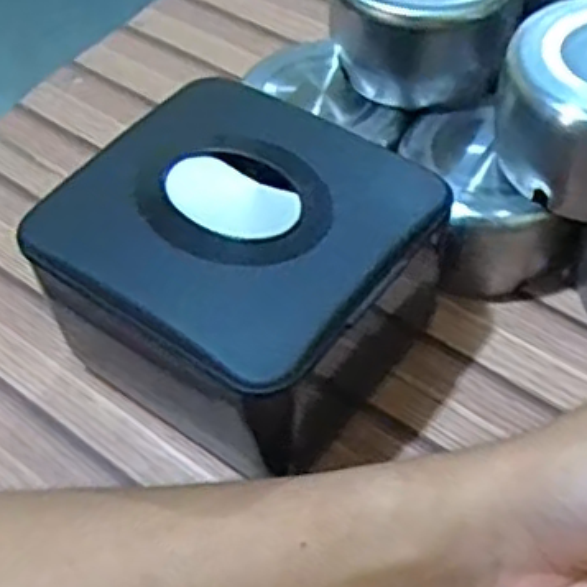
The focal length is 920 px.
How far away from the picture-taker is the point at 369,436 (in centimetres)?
37.3

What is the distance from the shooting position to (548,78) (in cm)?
35.0

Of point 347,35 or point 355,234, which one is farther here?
point 347,35

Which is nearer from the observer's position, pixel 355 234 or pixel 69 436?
pixel 355 234

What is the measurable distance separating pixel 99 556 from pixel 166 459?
90mm

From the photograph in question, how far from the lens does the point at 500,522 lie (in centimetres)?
28.7

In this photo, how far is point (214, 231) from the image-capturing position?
326 mm

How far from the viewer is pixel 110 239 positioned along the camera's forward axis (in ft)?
1.073

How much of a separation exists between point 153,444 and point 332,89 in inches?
7.14

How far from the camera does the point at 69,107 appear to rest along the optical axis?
51.6cm

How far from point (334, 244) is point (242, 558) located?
0.360 feet

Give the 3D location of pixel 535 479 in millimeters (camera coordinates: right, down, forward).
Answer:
(76, 58, 285)

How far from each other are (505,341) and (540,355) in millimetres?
16

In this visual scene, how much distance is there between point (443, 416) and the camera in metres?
0.373

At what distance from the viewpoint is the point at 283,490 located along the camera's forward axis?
0.300 metres

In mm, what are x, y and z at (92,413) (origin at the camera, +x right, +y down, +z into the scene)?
(-84, 51, 384)

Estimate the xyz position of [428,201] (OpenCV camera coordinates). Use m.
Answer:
(0.049, -0.033, 0.336)

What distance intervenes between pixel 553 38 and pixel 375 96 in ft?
0.294

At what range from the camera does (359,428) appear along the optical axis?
0.371 meters

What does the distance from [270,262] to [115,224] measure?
5.8 centimetres
